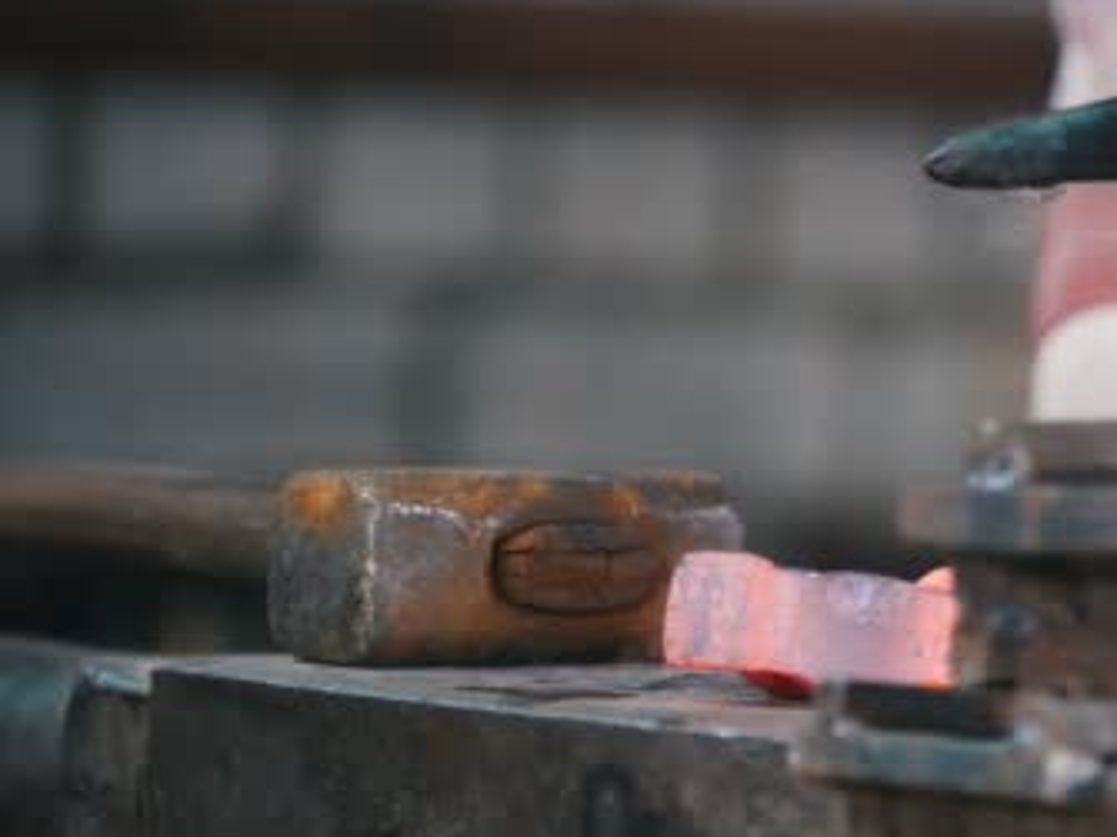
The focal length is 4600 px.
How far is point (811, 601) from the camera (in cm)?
113.0
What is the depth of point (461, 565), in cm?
121.1
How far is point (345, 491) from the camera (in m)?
1.21
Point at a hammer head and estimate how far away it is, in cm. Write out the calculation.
Location: (481, 561)
Opposite edges: (268, 578), (738, 545)
Span in pixels = √((738 − 268)² + (578 − 545)²) = 471 px
Real span ≈ 12.5 cm
Depth = focal length × real span / span in pixels = 4600 × 12.5 / 471 = 122.1 cm
